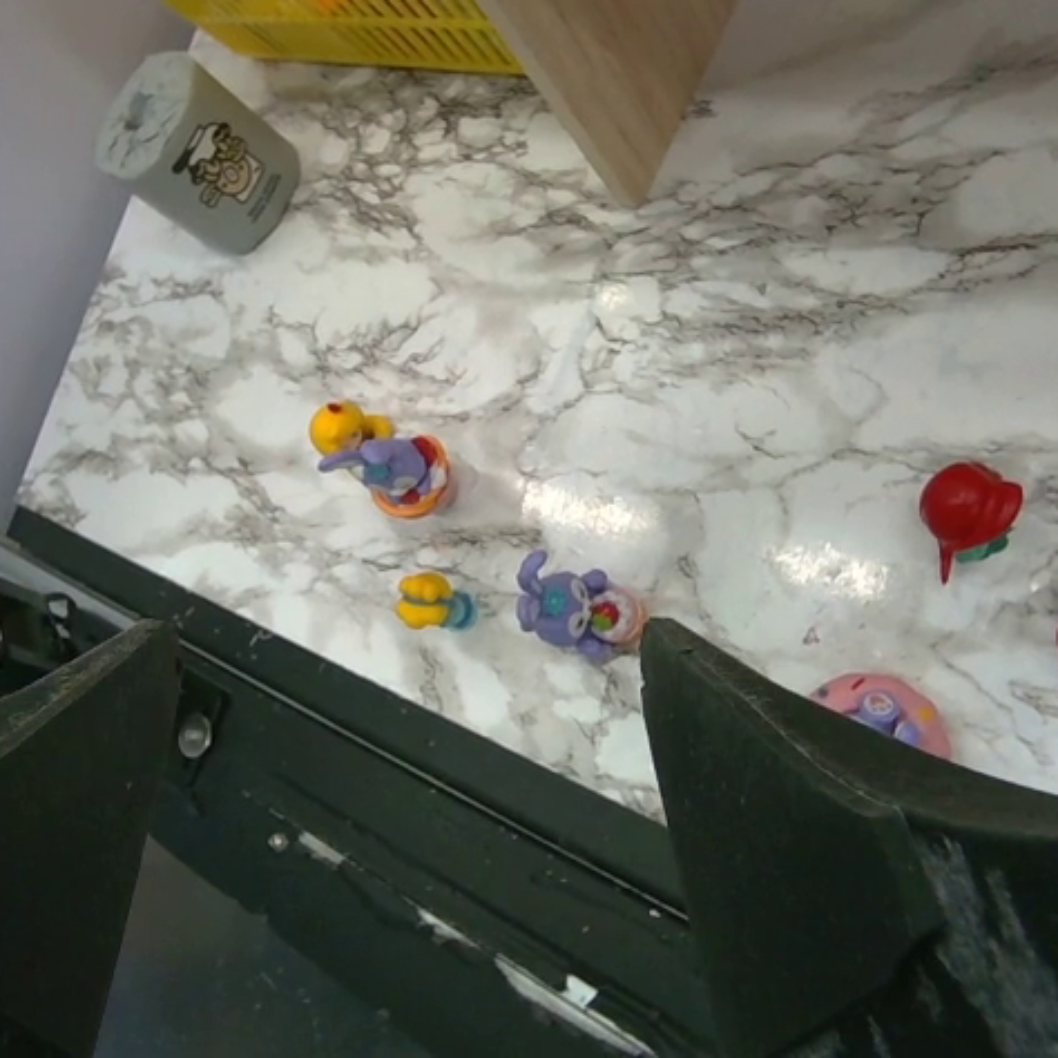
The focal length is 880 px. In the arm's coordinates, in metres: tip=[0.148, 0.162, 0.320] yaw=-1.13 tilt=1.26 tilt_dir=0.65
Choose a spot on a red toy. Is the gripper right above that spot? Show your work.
Red toy: pixel (967, 501)
Where the gripper would land: (798, 749)
Error right in the picture ≈ 0.085 m
Error up in the picture ≈ 0.087 m
Picture right, in the arm's axes = (cos(yaw), sin(yaw)) = (cos(-1.13), sin(-1.13)) = (0.427, -0.904)
Picture up, in the arm's axes = (-sin(yaw), cos(yaw)) = (0.904, 0.427)
Move = error right × picture right + error up × picture up = 0.085 × (0.427, -0.904) + 0.087 × (0.904, 0.427) = (0.115, -0.040) m
New position = tip + move = (0.148, 0.162) + (0.115, -0.040) = (0.263, 0.122) m
Distance to move = √(0.115² + (-0.040)²) = 0.122 m
Lined up (within 0.02 m)? 0.122 ≥ 0.02, so no
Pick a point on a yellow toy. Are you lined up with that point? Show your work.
Yellow toy: pixel (342, 427)
Where the gripper would land: (798, 749)
Error right in the picture ≈ -0.225 m
Error up in the picture ≈ 0.198 m
Picture right, in the arm's axes = (cos(yaw), sin(yaw)) = (cos(-1.13), sin(-1.13)) = (0.427, -0.904)
Picture up, in the arm's axes = (-sin(yaw), cos(yaw)) = (0.904, 0.427)
Move = error right × picture right + error up × picture up = -0.225 × (0.427, -0.904) + 0.198 × (0.904, 0.427) = (0.083, 0.288) m
New position = tip + move = (0.148, 0.162) + (0.083, 0.288) = (0.231, 0.450) m
Distance to move = √(0.083² + 0.288²) = 0.300 m
Lined up (within 0.02 m)? 0.300 ≥ 0.02, so no
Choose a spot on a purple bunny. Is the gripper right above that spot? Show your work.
Purple bunny: pixel (556, 610)
Where the gripper would land: (798, 749)
Error right in the picture ≈ -0.089 m
Error up in the picture ≈ 0.066 m
Picture right, in the arm's axes = (cos(yaw), sin(yaw)) = (cos(-1.13), sin(-1.13)) = (0.427, -0.904)
Picture up, in the arm's axes = (-sin(yaw), cos(yaw)) = (0.904, 0.427)
Move = error right × picture right + error up × picture up = -0.089 × (0.427, -0.904) + 0.066 × (0.904, 0.427) = (0.022, 0.109) m
New position = tip + move = (0.148, 0.162) + (0.022, 0.109) = (0.170, 0.271) m
Distance to move = √(0.022² + 0.109²) = 0.111 m
Lined up (within 0.02 m)? 0.111 ≥ 0.02, so no
